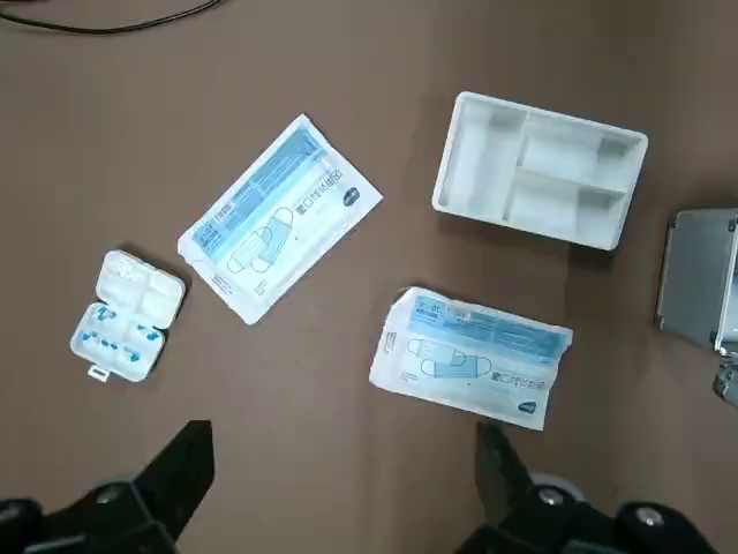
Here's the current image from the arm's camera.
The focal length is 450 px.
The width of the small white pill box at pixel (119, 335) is 11 cm.
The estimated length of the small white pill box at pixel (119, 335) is 18 cm.
